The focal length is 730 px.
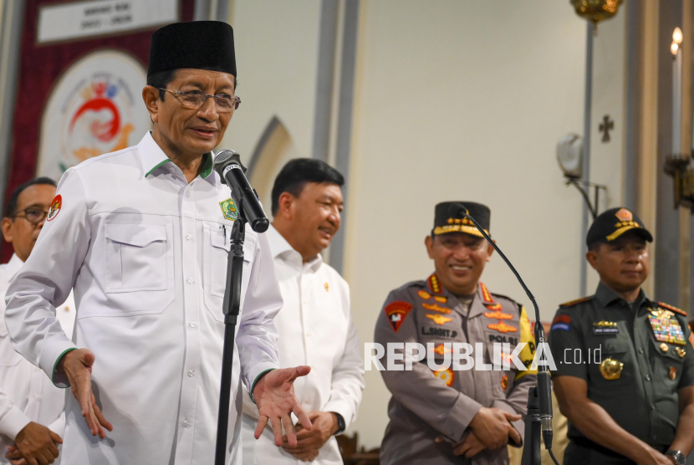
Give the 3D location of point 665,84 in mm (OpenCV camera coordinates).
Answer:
(1750, -816, 4004)

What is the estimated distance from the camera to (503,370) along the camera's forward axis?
289 cm

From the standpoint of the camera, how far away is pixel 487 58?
5.09 metres

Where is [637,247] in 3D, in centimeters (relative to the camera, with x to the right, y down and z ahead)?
(118, 6, 297)

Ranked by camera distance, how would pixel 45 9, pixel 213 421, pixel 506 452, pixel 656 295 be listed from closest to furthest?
pixel 213 421 < pixel 506 452 < pixel 656 295 < pixel 45 9

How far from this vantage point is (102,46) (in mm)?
6863

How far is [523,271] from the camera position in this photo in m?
4.69

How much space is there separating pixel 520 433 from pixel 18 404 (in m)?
1.93

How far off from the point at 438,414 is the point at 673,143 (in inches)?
74.6

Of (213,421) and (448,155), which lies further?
(448,155)

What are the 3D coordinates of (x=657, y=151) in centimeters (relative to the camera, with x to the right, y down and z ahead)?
(169, -44, 396)

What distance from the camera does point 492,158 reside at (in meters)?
4.97

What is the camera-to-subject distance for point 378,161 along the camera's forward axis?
5363 mm

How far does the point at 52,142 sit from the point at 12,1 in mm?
1513

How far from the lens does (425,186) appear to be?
17.0 feet

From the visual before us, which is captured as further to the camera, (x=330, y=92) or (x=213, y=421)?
(x=330, y=92)

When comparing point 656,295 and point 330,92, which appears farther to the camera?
point 330,92

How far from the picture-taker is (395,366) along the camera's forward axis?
113 inches

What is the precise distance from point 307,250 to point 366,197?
8.06 feet

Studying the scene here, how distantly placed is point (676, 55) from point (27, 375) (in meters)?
3.03

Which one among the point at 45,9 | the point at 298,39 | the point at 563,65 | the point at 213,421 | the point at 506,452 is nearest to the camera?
the point at 213,421

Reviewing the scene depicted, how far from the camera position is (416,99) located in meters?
5.32

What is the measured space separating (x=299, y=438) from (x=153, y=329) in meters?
0.96
